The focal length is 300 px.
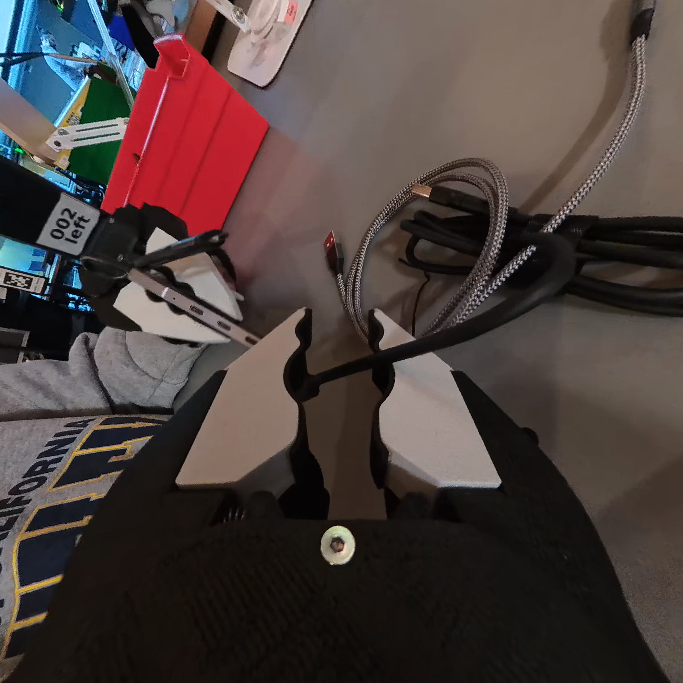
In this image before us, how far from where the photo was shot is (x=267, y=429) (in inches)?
2.98

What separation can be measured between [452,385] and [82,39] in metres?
6.434

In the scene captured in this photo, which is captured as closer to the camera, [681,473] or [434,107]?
[681,473]

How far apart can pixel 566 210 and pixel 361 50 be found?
9.88 inches

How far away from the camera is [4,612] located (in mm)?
207

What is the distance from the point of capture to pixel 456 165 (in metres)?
0.157

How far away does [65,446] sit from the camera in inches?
11.79

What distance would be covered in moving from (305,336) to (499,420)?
0.075 meters

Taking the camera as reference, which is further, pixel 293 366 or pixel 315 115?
pixel 315 115

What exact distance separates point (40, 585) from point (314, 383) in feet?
0.920

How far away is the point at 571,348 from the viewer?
12.2 centimetres

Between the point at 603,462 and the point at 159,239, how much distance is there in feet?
0.873

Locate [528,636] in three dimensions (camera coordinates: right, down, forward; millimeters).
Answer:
(25, 40, 41)

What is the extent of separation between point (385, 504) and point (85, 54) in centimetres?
621.3

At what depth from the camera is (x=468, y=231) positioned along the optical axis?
0.485ft

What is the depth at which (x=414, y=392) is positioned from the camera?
0.086 metres

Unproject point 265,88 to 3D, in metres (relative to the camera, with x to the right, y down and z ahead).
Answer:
(-0.097, -0.321, 0.377)

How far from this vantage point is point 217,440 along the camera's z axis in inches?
2.87

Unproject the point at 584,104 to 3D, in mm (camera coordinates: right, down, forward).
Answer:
(109, -106, 134)

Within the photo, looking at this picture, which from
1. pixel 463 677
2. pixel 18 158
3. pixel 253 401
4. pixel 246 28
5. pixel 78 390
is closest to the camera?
pixel 463 677

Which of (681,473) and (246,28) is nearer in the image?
(681,473)

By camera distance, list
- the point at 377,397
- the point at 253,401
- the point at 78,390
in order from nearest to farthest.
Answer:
the point at 253,401 → the point at 377,397 → the point at 78,390

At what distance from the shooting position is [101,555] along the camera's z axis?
5.3 cm
